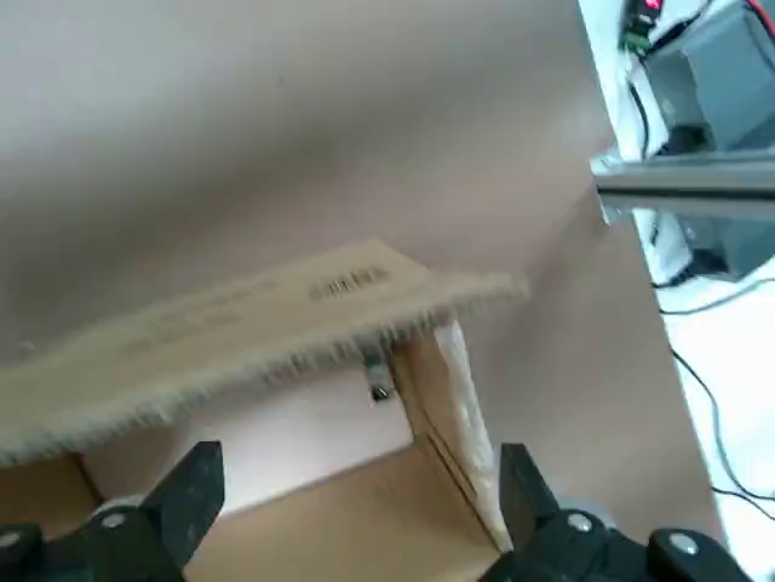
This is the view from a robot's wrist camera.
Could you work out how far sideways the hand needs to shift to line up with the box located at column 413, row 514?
25 mm right.
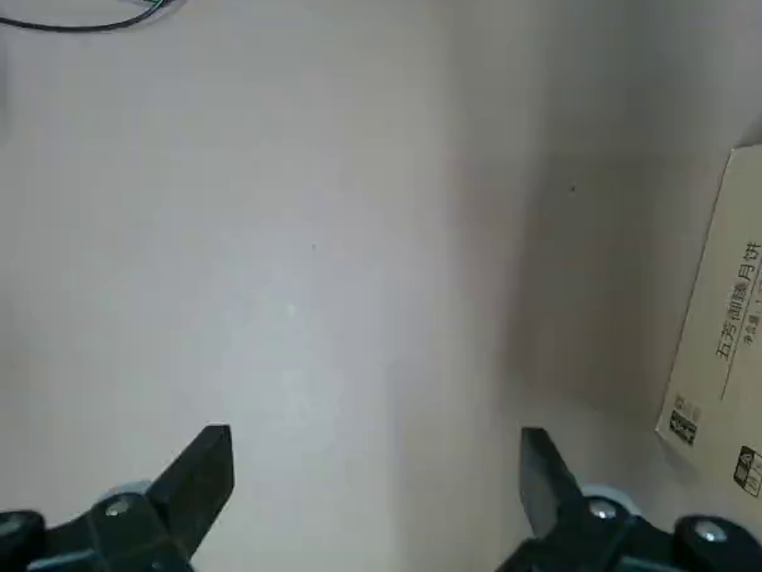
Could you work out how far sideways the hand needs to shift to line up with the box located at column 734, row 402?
314 mm right.
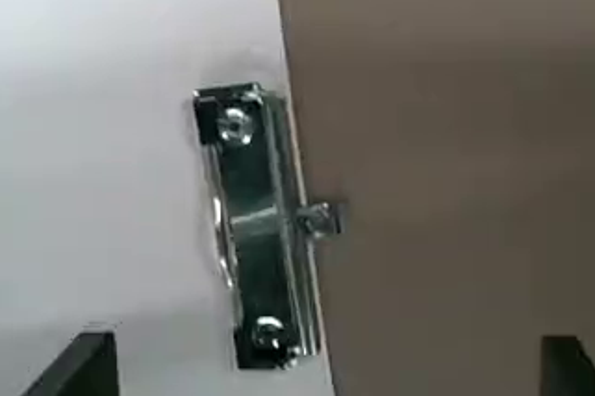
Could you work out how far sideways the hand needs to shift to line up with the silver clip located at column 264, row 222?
27 mm left.
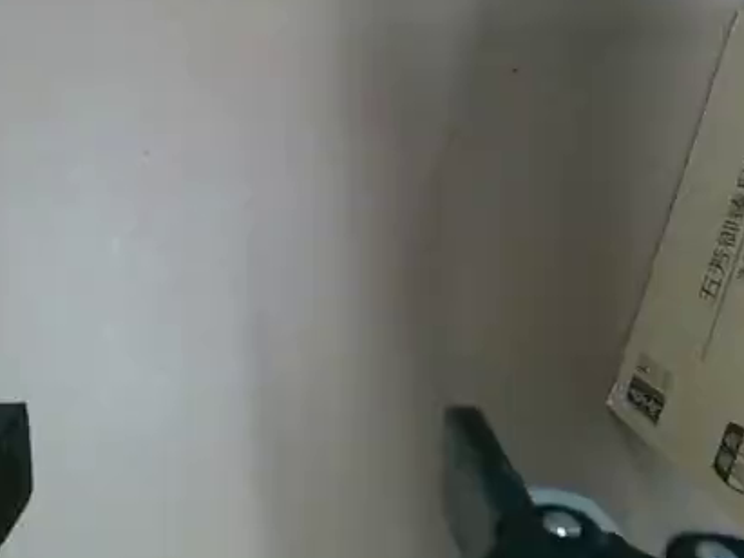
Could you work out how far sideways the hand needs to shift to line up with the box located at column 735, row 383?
305 mm right.
